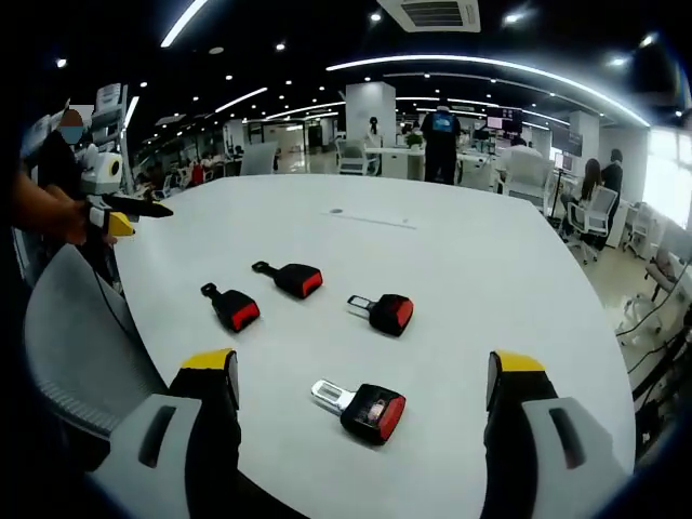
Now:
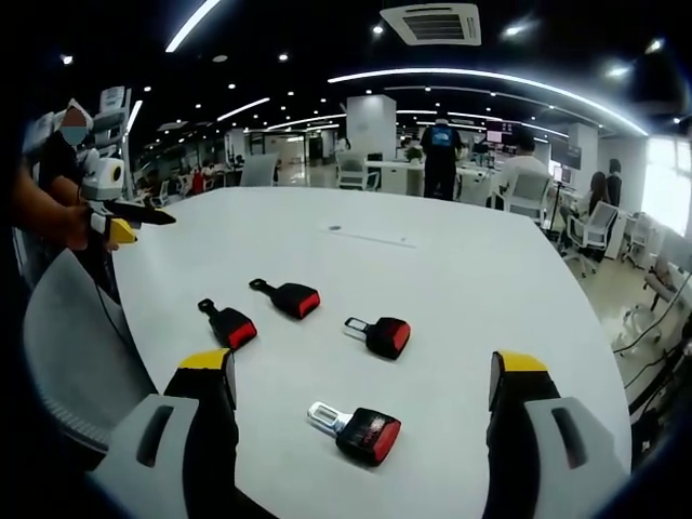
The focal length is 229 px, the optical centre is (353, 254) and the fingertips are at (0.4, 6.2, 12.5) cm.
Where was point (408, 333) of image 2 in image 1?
[411, 310]
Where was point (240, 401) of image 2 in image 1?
[243, 393]
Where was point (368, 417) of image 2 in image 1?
[372, 393]
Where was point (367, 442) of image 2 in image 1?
[371, 419]
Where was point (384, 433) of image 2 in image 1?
[389, 409]
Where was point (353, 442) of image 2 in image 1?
[358, 419]
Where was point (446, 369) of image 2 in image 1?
[449, 345]
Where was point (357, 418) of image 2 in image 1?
[361, 395]
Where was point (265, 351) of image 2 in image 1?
[268, 331]
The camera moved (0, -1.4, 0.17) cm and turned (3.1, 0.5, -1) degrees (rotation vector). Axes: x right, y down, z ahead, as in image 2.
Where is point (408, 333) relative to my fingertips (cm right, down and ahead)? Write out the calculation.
Same point in image 1: (411, 310)
Lens distortion: small
Corrected for the turn = (411, 310) rotated by (-3.1, -0.5, 1) degrees = (409, 324)
Disparity in y = 324 - 333 = -9 px, too small to triangulate
Depth ≈ 28.6 cm
Right of the camera ≈ 7.3 cm
Down from the camera ≈ 10.5 cm
Offset = (right, down, depth) - fingertips = (7.3, 10.5, 28.6) - (0.4, 6.2, 12.5) = (6.9, 4.3, 16.1) cm
Is that point where the fingertips would close? no
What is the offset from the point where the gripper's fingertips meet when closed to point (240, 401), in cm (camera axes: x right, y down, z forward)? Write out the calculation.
Same point in image 1: (243, 393)
Lens distortion: too large to triangulate
Depth ≈ 19.7 cm
Right of the camera ≈ -12.8 cm
Down from the camera ≈ 16.7 cm
Offset = (right, down, depth) - fingertips = (-12.8, 16.7, 19.7) - (0.4, 6.2, 12.5) = (-13.2, 10.5, 7.2) cm
Is that point where the fingertips would close? no
